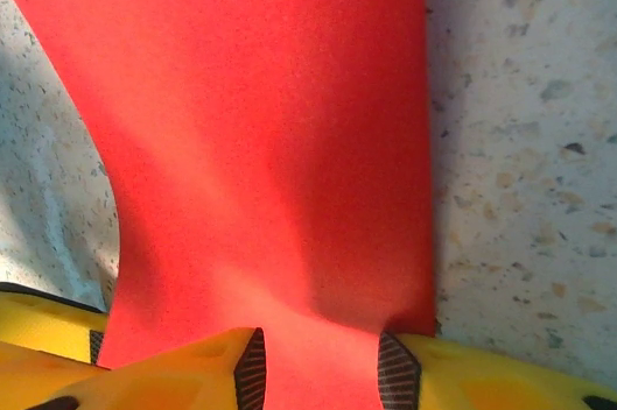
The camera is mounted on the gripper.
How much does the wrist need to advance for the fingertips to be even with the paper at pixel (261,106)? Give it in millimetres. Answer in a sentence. Moving straight along its axis, the tool tip reaches the level of the paper at pixel (261,106) after 15 mm.
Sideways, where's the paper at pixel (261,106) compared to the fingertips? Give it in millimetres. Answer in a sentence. Lining my fingers up with the paper at pixel (261,106) takes a sideways move of 13 mm to the left.
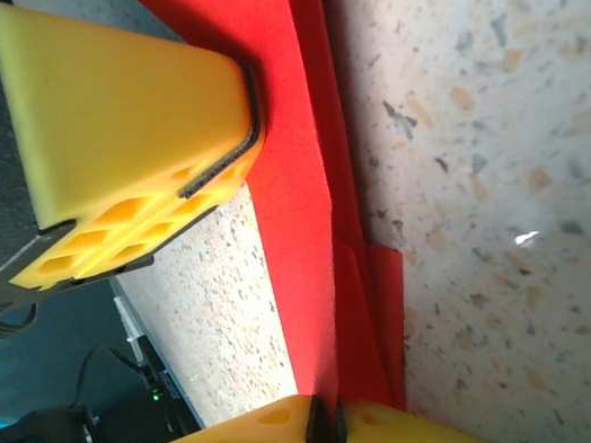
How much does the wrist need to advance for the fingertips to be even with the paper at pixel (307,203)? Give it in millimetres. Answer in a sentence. Moving straight along its axis, the tool tip reaches the level of the paper at pixel (307,203) after 6 mm.
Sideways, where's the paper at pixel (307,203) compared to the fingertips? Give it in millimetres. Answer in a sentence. Lining my fingers up with the paper at pixel (307,203) takes a sideways move of 4 mm to the left.
